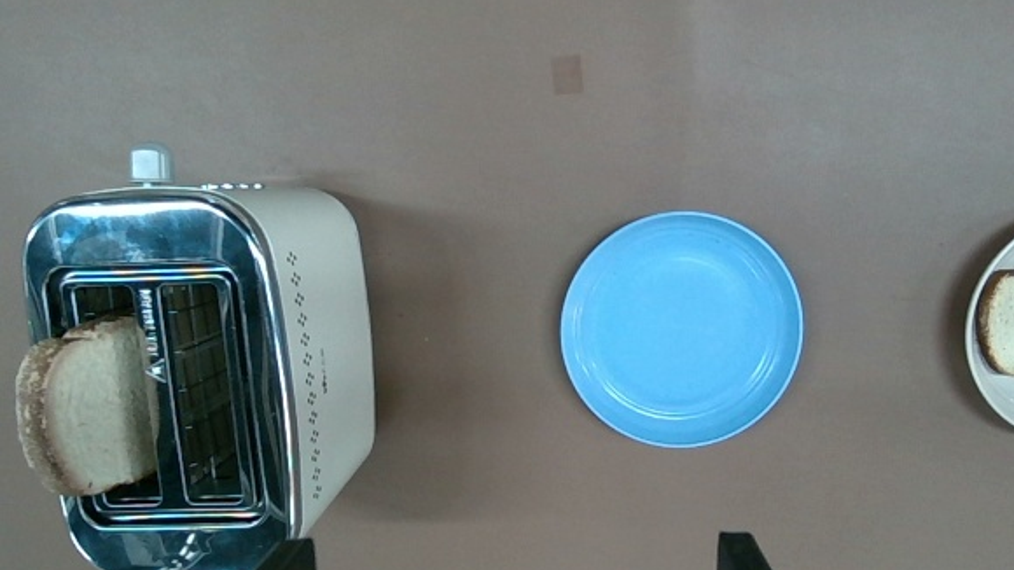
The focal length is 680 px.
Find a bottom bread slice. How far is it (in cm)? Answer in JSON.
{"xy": [88, 410], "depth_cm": 38.8}
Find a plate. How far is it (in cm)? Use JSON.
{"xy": [682, 326], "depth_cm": 57.1}
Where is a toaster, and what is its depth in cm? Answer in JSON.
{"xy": [238, 277], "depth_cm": 39.4}
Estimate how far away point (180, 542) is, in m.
0.42
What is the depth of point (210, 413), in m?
0.43
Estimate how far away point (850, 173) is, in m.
0.55
